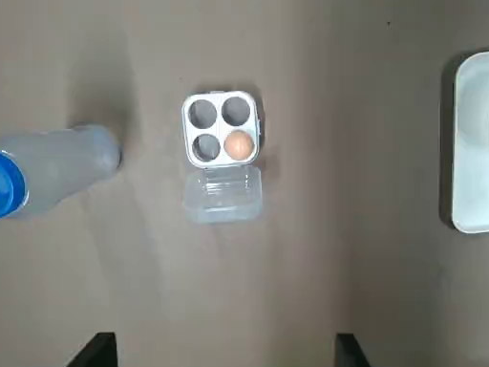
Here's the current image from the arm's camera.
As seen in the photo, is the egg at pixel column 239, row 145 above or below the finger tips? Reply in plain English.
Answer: The egg at pixel column 239, row 145 appears above the finger tips in the photo.
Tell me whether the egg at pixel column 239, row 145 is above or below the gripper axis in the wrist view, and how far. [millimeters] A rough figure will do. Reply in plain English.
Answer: Approximately 105 mm up.
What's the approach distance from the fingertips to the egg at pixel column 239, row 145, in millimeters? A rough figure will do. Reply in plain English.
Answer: Roughly 373 mm ahead of the tips.
